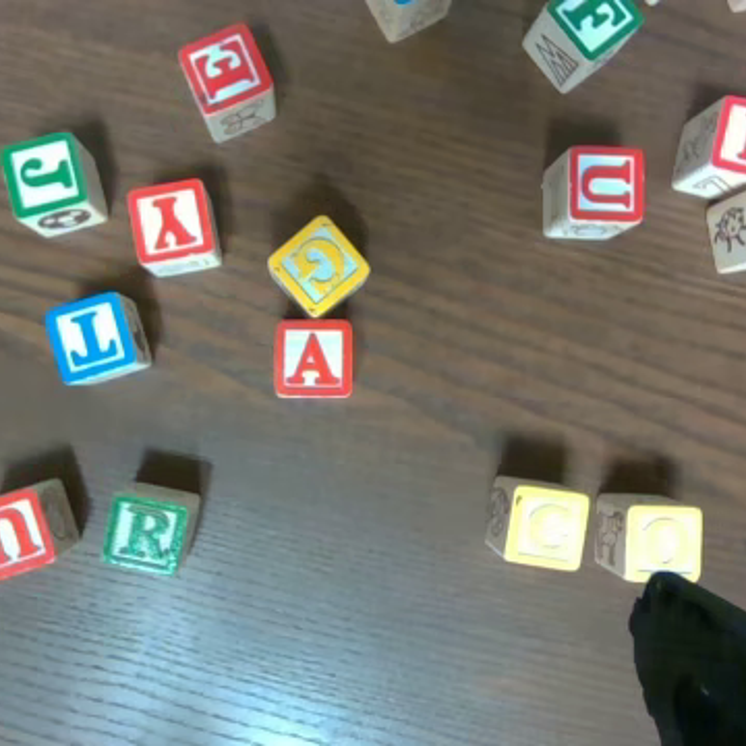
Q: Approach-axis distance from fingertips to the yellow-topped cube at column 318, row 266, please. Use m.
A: Around 0.184 meters to go.
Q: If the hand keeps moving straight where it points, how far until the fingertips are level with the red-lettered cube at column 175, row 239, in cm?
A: The red-lettered cube at column 175, row 239 is 18.8 centimeters ahead.
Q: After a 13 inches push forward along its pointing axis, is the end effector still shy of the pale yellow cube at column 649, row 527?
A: no
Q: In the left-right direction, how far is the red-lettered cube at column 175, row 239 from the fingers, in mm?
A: 51 millimeters to the left.
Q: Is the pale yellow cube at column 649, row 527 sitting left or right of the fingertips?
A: I'm going with right.
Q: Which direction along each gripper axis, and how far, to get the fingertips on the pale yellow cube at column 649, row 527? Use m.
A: Move 0.134 meters to the right, 0.096 meters down and 0.138 meters forward.
